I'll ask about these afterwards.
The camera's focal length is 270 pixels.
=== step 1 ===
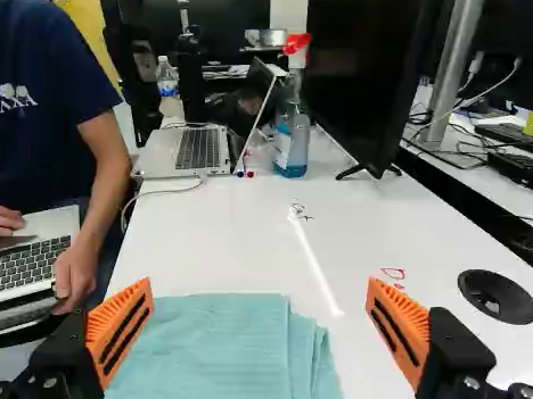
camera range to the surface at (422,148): 29.6 inches.
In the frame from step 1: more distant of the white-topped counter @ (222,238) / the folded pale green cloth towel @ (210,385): The white-topped counter.
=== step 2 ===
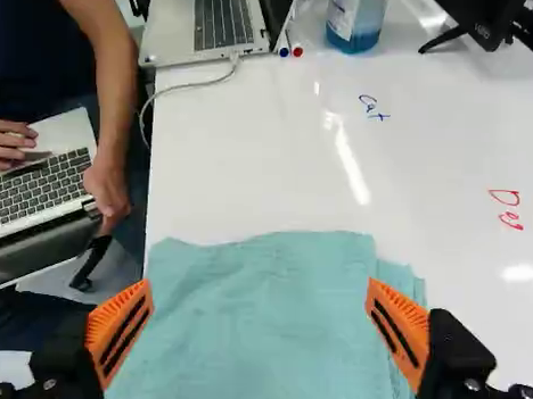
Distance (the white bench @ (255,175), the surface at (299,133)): 3.6 inches.
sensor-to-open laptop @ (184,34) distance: 19.8 inches.
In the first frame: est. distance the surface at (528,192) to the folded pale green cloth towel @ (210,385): 27.4 inches.
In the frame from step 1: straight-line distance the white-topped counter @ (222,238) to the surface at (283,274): 4.8 inches.
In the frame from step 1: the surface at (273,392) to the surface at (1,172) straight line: 28.3 inches.
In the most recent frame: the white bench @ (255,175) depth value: 12.8 inches.
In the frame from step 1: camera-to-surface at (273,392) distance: 8.9 inches.
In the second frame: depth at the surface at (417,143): 13.7 inches.
